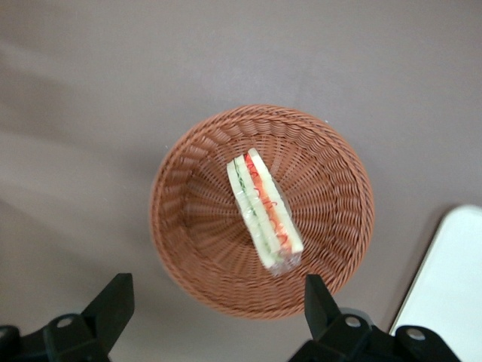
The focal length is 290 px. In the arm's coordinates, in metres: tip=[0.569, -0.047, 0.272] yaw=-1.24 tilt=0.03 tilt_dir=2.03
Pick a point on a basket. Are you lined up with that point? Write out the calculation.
Basket: at (203, 243)
Going straight down, the gripper lands at: (237, 200)
Offset right in the picture: about -0.054 m
Offset up in the picture: about -0.079 m
Picture right, in the arm's axes = (cos(yaw), sin(yaw)) = (cos(-1.24), sin(-1.24)) = (0.325, -0.946)
Picture up, in the arm's axes = (-sin(yaw), cos(yaw)) = (0.946, 0.325)
Move = offset right * picture right + offset up * picture up = -0.054 * (0.325, -0.946) + (-0.079) * (0.946, 0.325) = (-0.092, 0.025) m
Target = tip + move = (0.569, -0.047) + (-0.092, 0.025) = (0.477, -0.022) m
Distance to move = sqrt((-0.092)^2 + 0.025^2) = 0.095 m
Lined up (within 0.02 m)? 0.095 >= 0.02, so no
